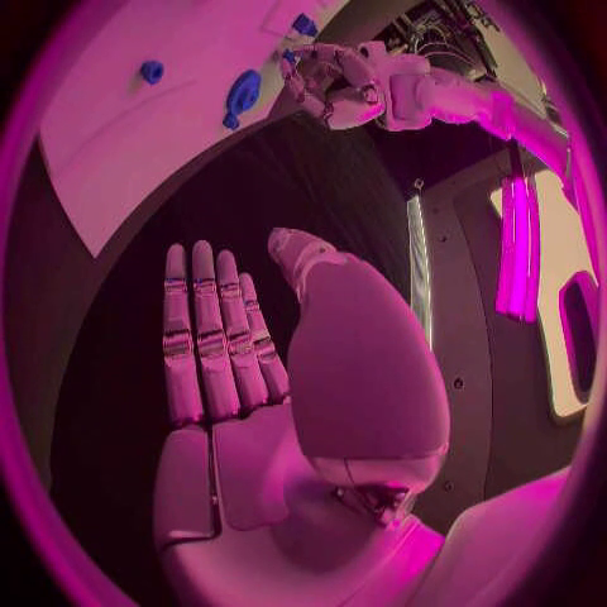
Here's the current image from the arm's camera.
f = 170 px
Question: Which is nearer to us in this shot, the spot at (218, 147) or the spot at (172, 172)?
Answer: The closer one is the spot at (172, 172).

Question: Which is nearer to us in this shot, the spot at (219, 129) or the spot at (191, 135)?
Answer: The closer one is the spot at (191, 135).

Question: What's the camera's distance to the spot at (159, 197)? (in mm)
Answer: It's roughly 180 mm from the lens.

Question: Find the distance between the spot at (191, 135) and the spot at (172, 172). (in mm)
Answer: Roughly 47 mm in a straight line.

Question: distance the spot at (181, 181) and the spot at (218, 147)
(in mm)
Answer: About 87 mm, straight-line.

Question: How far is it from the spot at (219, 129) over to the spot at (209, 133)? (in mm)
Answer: About 25 mm, straight-line.

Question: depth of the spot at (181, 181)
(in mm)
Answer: 207 mm or so.

